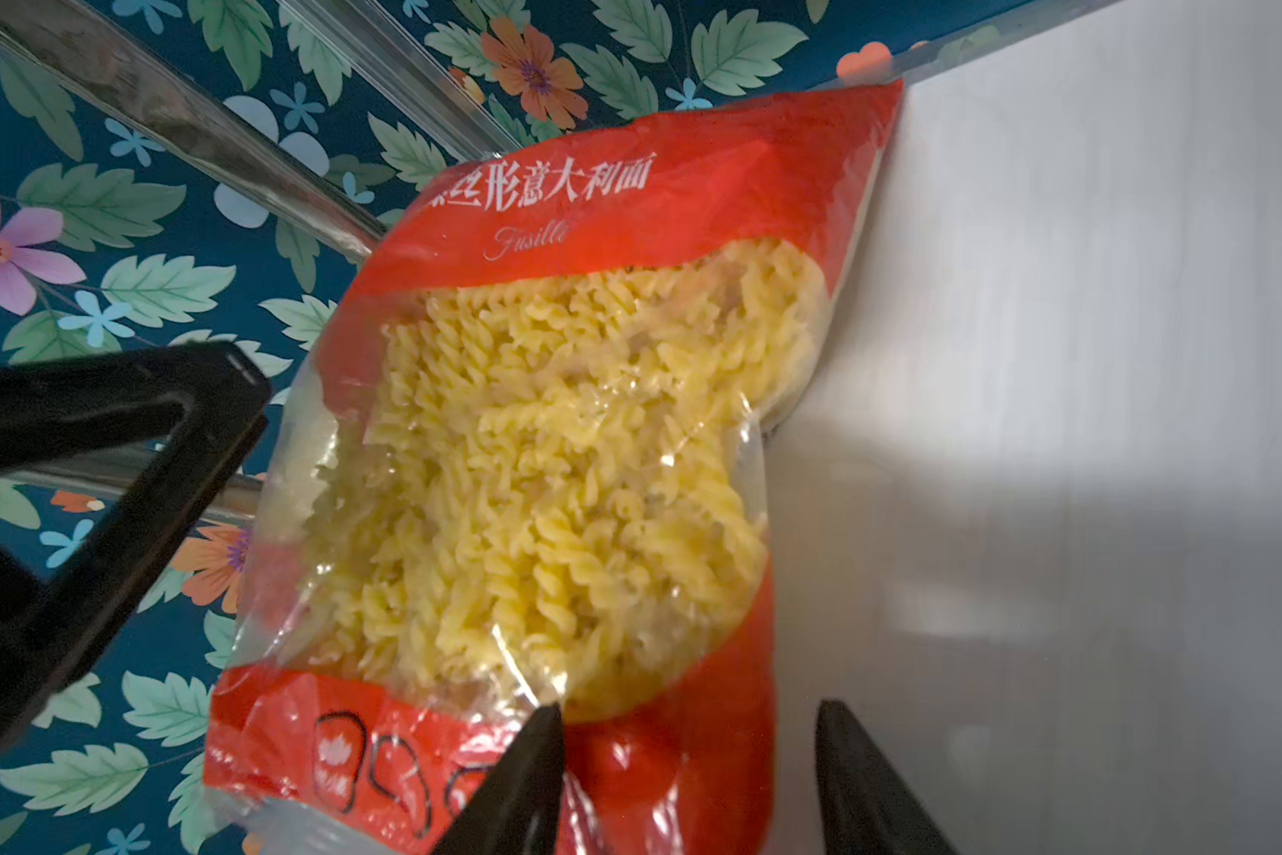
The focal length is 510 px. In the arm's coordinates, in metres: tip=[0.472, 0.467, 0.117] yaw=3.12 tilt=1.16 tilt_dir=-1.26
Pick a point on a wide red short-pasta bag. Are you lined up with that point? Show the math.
Wide red short-pasta bag: at (509, 548)
Where the gripper would land if lowered vertically: (680, 726)
Gap right in the picture ≈ -0.024 m
Gap up in the picture ≈ 0.030 m
Picture right, in the arm's axes = (cos(yaw), sin(yaw)) = (cos(3.12), sin(3.12)) = (-1.000, 0.022)
Picture up, in the arm's axes = (-sin(yaw), cos(yaw)) = (-0.022, -1.000)
Move = gap right × picture right + gap up × picture up = -0.024 × (-1.000, 0.022) + 0.030 × (-0.022, -1.000) = (0.023, -0.031) m
Goal = tip + move = (0.472, 0.467) + (0.023, -0.031) = (0.495, 0.436) m
Distance to move = √(0.023² + (-0.031)²) = 0.039 m
Lined up (within 0.02 m)? 0.039 ≥ 0.02, so no
